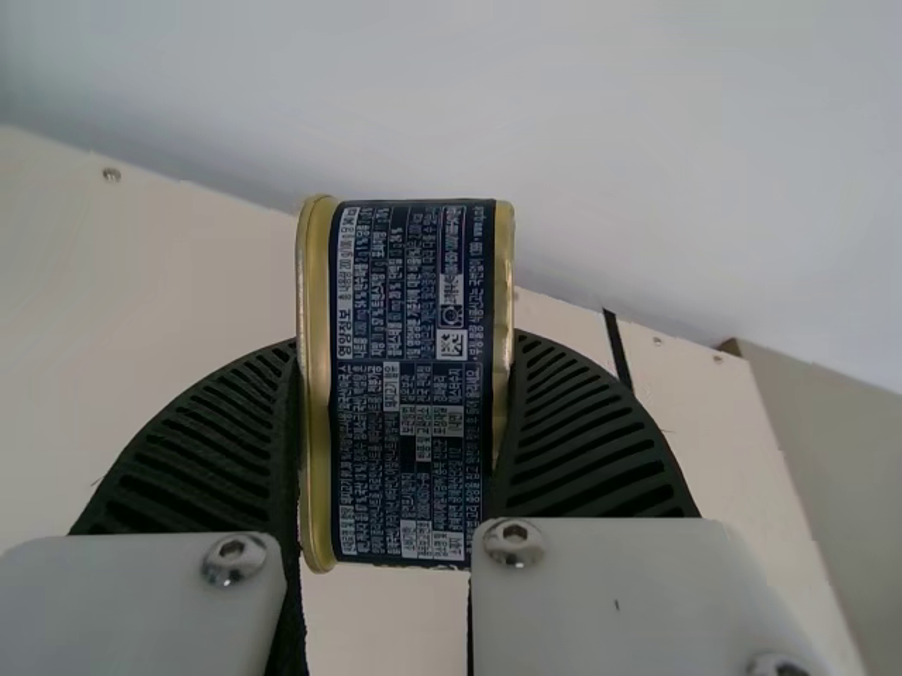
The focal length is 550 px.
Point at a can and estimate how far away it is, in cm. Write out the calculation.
Position in the image: (409, 382)
Edges: (405, 200), (405, 565)
Apparent size = 565 - 200 = 365 px
Real size: about 7.8 cm
Depth = focal length * real size / apparent size = 550 * 7.8 / 365 = 11.8 cm
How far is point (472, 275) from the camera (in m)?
0.112
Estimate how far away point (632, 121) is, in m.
0.548
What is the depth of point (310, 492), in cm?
11.7
